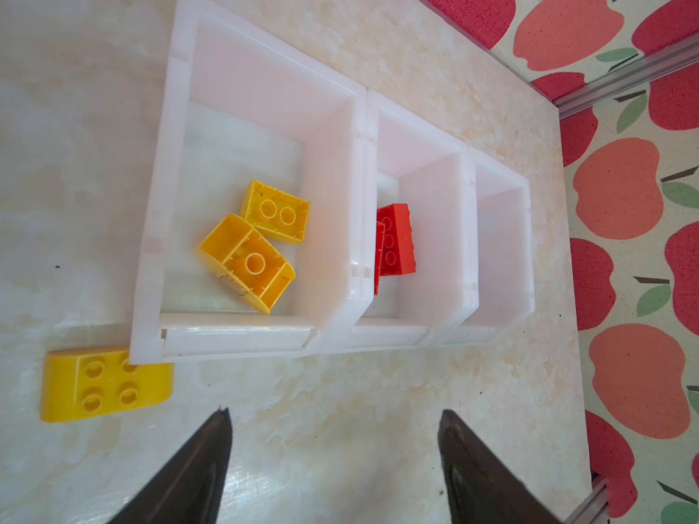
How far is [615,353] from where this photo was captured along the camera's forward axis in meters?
0.607

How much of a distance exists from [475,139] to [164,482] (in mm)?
486

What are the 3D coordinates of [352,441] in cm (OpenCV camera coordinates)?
(0.2, 15.4, 27.2)

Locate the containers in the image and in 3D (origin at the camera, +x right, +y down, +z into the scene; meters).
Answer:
(248, 349), at (-0.067, 0.054, 0.190)

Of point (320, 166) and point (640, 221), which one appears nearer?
point (320, 166)

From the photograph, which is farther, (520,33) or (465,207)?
(520,33)

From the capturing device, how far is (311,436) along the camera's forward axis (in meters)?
0.248

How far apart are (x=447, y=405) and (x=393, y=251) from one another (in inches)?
7.61

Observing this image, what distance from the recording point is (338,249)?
19.9cm

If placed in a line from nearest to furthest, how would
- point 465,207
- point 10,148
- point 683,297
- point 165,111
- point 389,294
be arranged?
point 165,111 → point 10,148 → point 465,207 → point 389,294 → point 683,297

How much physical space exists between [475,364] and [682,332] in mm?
436

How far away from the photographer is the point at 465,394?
0.376m

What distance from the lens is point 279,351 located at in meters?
0.205

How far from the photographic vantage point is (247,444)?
21.8 cm

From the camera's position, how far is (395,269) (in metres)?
0.288

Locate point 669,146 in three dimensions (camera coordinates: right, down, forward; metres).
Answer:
(0.579, -0.197, 0.558)

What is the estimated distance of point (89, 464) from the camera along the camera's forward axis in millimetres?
164

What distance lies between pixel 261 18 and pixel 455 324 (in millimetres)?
305
